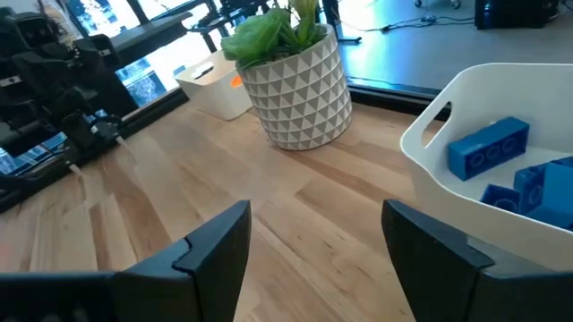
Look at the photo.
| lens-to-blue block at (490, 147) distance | 10 inches |
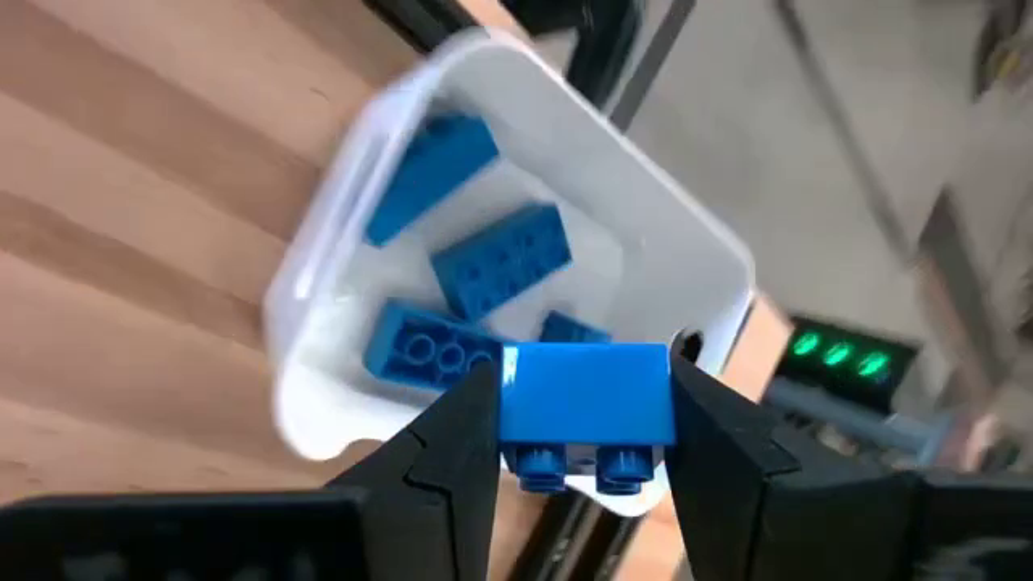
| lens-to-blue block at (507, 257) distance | 10 inches |
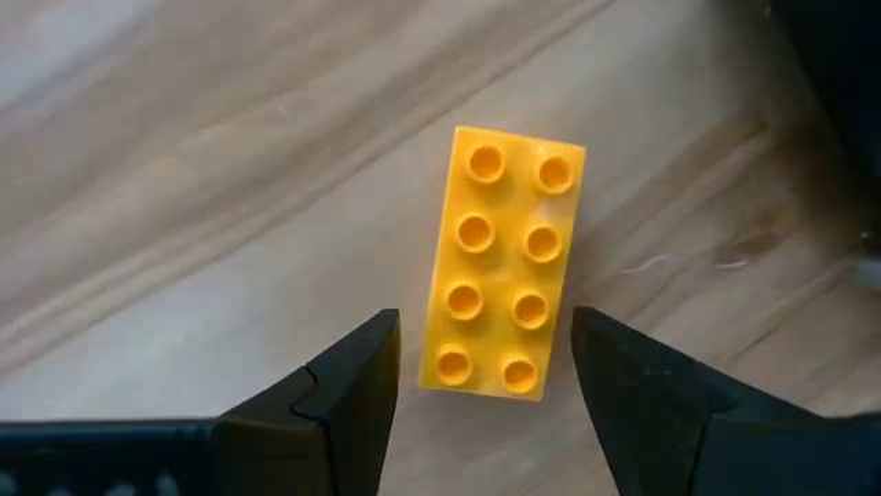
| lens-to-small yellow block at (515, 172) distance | 4 inches |
